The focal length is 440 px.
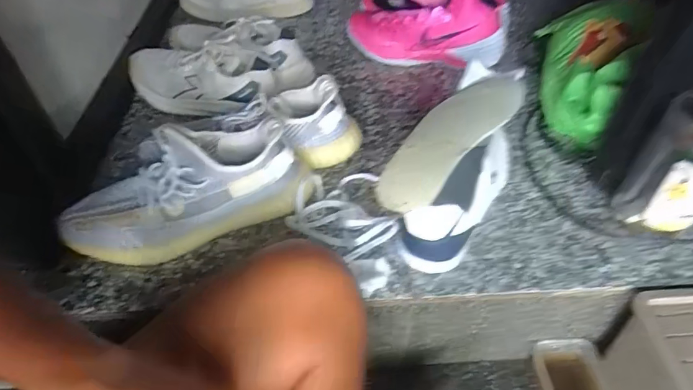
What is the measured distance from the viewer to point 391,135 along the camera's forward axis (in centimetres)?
70.8

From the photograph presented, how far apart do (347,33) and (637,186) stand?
58.9 centimetres

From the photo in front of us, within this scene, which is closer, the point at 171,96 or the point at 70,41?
the point at 171,96

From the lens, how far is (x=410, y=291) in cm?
50.9

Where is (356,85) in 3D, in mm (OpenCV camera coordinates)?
(19, -200, 807)

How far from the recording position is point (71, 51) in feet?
3.271

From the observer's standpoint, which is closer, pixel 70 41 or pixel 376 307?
pixel 376 307

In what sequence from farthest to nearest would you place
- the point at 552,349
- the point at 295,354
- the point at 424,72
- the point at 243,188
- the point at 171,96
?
1. the point at 424,72
2. the point at 171,96
3. the point at 552,349
4. the point at 243,188
5. the point at 295,354

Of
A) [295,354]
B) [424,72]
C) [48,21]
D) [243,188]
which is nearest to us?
[295,354]

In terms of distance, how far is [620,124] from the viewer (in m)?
0.586

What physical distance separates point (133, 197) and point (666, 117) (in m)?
0.623

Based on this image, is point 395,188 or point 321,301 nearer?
point 321,301

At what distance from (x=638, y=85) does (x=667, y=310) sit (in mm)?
278

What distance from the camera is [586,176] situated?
2.078ft

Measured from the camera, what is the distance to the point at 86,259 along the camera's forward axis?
1.742 ft

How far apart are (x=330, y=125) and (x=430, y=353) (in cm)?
33.8

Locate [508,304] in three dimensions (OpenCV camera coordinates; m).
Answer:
(0.191, 0.129, 0.521)

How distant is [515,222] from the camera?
57.9 cm

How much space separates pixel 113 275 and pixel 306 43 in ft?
1.983

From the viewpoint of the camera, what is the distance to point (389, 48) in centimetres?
83.7

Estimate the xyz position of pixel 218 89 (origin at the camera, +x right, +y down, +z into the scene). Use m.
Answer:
(-0.198, -0.162, 0.683)

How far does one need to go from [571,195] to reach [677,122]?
0.511 feet

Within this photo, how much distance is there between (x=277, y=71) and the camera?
2.380 feet
